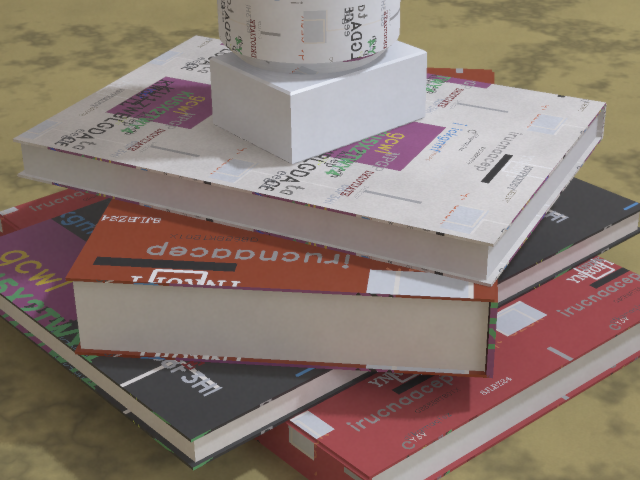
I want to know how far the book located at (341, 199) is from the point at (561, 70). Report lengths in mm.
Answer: 325 millimetres.
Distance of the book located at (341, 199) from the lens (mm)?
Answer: 384 millimetres.
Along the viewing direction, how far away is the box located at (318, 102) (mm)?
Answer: 403 millimetres.
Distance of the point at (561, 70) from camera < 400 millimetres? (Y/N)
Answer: N.
